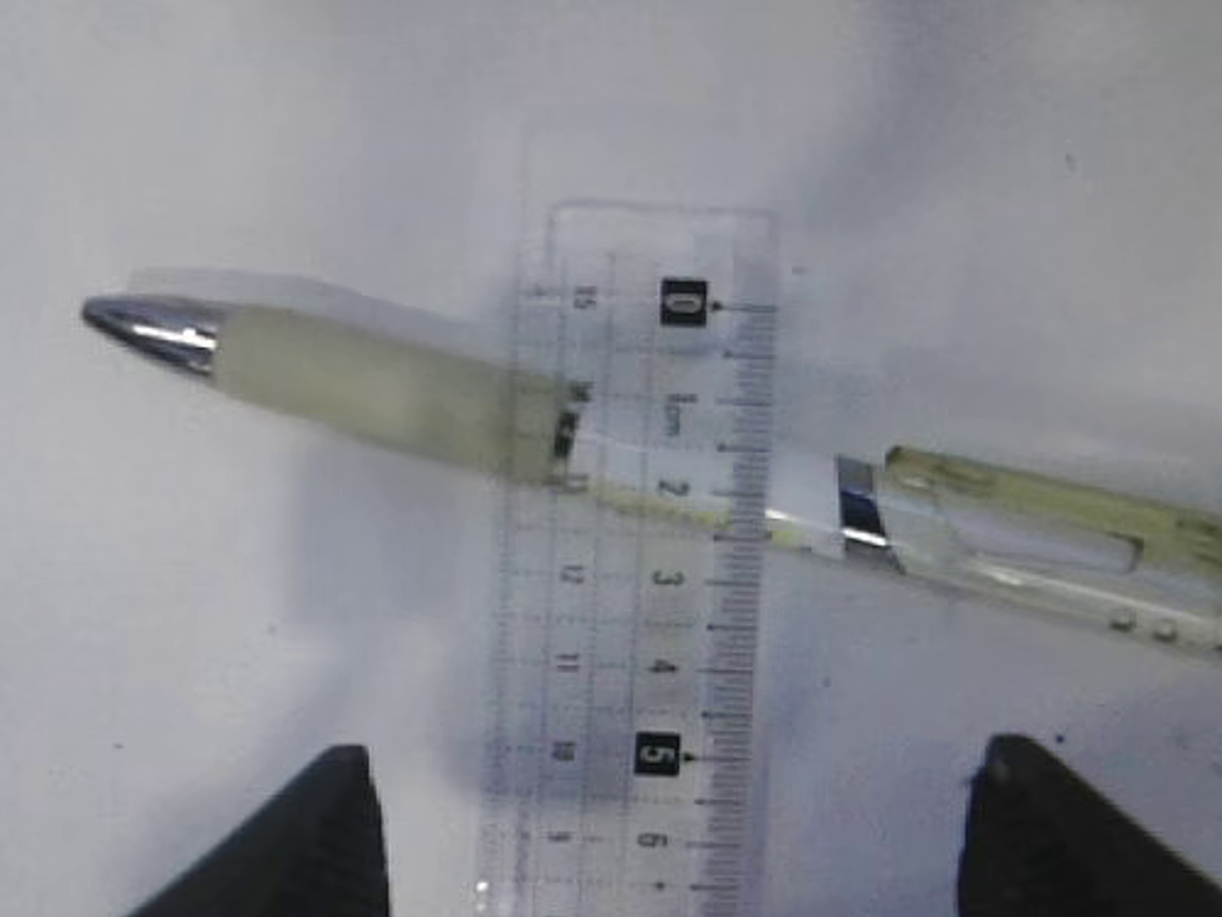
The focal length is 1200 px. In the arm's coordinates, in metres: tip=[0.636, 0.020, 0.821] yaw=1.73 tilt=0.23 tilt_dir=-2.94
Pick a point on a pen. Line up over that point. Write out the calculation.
Pen: at (384, 399)
Going straight down, the gripper lands at: (666, 693)
Gap right in the picture ~ -0.031 m
Gap up in the picture ~ 0.036 m
Picture right, in the arm's axes = (cos(yaw), sin(yaw)) = (cos(1.73), sin(1.73)) = (-0.159, 0.987)
Picture up, in the arm's axes = (-sin(yaw), cos(yaw)) = (-0.987, -0.159)
Move = gap right * picture right + gap up * picture up = -0.031 * (-0.159, 0.987) + 0.036 * (-0.987, -0.159) = (-0.031, -0.036) m
Goal = tip + move = (0.636, 0.020) + (-0.031, -0.036) = (0.605, -0.016) m
Length of the move = sqrt((-0.031)**2 + (-0.036)**2) = 0.048 m
Lined up before moving (within 0.02 m)? 0.048 >= 0.02, so no
